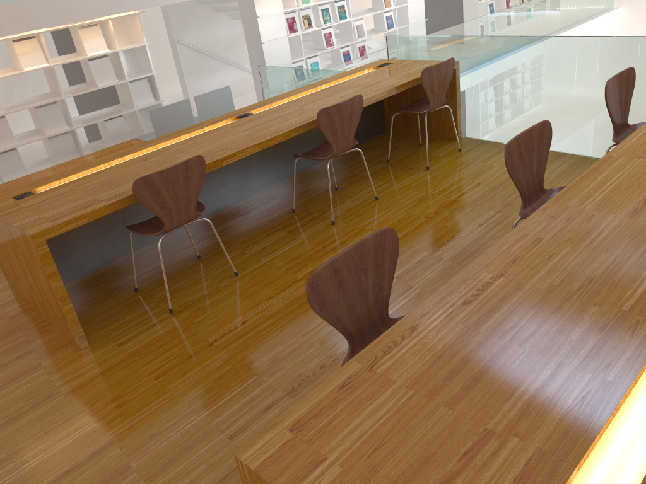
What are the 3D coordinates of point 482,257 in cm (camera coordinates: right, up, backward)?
(47, -5, -163)

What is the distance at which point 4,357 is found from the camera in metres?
2.62

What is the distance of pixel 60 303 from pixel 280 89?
164 inches

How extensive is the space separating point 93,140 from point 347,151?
6051 millimetres

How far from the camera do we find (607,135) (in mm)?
3585

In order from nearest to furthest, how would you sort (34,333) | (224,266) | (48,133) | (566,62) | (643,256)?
1. (643,256)
2. (34,333)
3. (224,266)
4. (566,62)
5. (48,133)

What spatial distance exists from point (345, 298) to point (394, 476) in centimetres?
66

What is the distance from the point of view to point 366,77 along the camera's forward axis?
4.09 metres

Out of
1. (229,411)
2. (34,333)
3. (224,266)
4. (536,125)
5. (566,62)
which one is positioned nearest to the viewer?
(229,411)

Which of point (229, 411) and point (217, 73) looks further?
point (217, 73)

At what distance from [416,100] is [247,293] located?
2.49 m

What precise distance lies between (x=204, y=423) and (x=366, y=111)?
3.24 metres

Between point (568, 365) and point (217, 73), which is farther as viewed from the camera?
point (217, 73)

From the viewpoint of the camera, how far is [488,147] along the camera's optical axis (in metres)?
4.17

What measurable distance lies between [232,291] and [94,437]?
0.99m

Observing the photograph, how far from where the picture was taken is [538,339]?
1280mm

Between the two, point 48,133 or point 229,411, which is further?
point 48,133

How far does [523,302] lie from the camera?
4.63 feet

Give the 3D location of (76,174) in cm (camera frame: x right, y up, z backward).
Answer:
(-132, 36, -298)

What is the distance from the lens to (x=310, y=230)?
132 inches

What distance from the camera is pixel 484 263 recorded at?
1604 mm

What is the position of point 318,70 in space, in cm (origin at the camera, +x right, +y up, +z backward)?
(-4, 168, -547)

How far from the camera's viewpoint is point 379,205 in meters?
3.54
